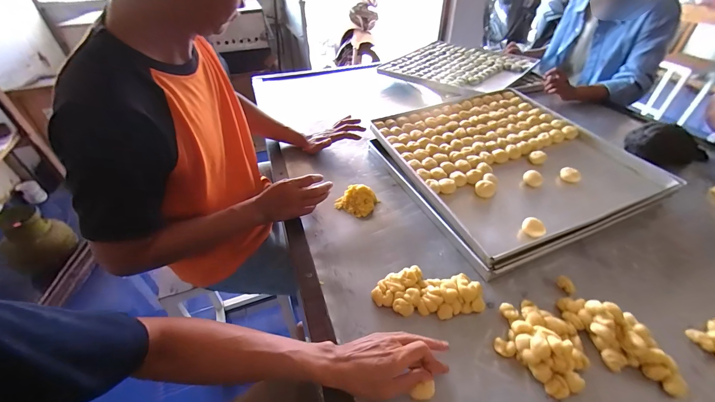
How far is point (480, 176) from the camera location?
0.677m

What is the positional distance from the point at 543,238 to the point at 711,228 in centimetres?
45.9

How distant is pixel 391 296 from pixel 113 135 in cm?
49.8

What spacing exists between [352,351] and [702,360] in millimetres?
497

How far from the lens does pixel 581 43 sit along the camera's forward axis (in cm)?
122.9

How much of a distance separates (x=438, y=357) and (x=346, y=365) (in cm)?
14.2

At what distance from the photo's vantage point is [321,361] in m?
0.381

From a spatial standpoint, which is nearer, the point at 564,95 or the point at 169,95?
the point at 169,95

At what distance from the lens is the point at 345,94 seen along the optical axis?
1483 mm

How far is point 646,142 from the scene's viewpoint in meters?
0.761

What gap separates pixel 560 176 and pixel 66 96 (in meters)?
0.938

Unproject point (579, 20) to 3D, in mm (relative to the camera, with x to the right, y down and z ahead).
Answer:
(899, -733, 1218)

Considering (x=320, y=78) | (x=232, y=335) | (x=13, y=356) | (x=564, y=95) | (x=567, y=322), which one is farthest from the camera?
(x=320, y=78)

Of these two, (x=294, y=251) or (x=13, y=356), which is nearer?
(x=13, y=356)

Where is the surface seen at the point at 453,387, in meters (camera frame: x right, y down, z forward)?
(0.130, 0.253, 0.408)

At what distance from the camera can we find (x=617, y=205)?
58.6 cm

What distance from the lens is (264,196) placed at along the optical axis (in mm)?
625

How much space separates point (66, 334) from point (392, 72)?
4.300 feet

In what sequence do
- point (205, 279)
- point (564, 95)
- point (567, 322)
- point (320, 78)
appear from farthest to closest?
point (320, 78) → point (564, 95) → point (205, 279) → point (567, 322)

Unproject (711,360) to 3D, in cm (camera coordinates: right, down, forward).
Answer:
(50.1, 22.6, 42.5)

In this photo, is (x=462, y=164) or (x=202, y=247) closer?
(x=202, y=247)

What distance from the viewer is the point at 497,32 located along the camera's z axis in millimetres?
2314

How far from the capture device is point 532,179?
2.214 feet
